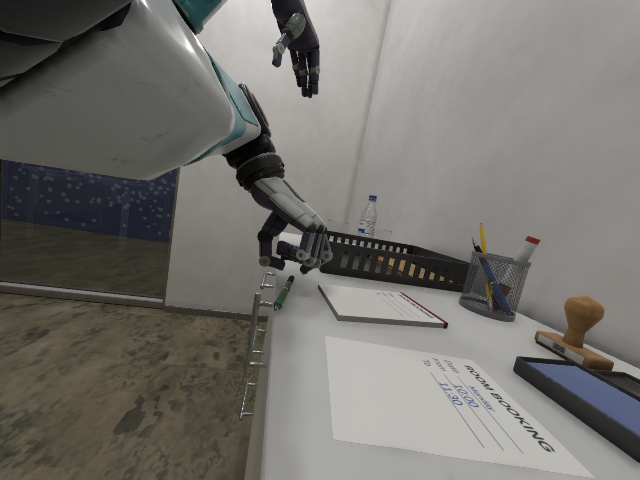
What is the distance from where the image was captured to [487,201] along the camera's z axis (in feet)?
1.861

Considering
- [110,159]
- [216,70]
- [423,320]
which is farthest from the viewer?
[423,320]

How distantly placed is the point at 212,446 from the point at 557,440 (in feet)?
3.329

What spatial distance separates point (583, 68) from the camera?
417 mm

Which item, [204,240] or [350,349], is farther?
[204,240]

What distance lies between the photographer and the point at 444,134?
770mm

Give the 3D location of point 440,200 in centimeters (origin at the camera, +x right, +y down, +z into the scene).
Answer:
(37.1, -12.1, 73.6)

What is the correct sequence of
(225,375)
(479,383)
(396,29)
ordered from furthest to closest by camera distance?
(396,29), (225,375), (479,383)

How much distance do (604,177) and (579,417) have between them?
1.253 feet

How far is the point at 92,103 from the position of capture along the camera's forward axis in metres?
0.067

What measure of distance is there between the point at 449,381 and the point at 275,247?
151.6 centimetres

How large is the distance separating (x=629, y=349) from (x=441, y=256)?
34.4 cm

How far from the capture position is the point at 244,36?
4.714 ft

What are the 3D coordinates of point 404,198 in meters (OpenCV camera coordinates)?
(0.337, -0.166, 0.956)

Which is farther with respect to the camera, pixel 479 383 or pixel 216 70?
pixel 479 383

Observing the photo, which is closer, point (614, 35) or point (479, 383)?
point (479, 383)

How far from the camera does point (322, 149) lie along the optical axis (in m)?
1.604

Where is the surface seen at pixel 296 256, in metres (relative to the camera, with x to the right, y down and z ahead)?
(-0.029, 0.021, 0.299)

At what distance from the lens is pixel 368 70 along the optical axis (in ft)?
5.170

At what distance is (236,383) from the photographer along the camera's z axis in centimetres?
110.4

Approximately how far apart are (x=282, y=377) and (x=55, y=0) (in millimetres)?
184

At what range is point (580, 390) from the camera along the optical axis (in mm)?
193

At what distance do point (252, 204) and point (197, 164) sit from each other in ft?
1.338
